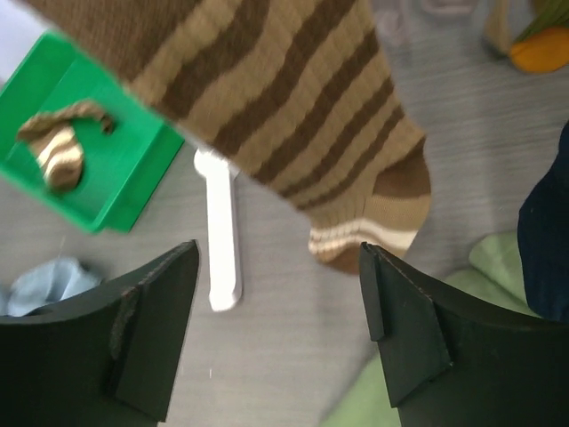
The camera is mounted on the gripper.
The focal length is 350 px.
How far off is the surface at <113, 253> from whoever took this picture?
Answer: That's 46.1 cm.
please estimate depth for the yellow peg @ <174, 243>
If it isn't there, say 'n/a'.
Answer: n/a
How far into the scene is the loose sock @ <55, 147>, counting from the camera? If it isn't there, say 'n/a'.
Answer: Roughly 55.8 cm.
